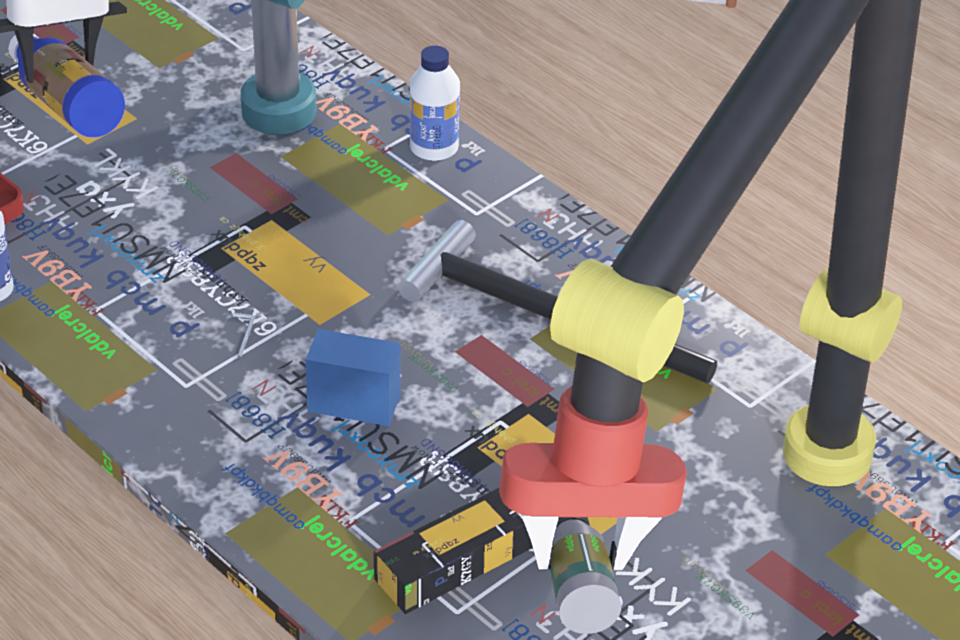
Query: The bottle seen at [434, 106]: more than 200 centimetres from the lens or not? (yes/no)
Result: yes
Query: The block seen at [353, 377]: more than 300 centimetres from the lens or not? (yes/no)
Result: no
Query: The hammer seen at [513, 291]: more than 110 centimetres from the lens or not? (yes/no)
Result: yes
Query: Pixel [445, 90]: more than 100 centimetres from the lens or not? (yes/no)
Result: yes
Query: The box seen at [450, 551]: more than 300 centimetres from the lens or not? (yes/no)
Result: no
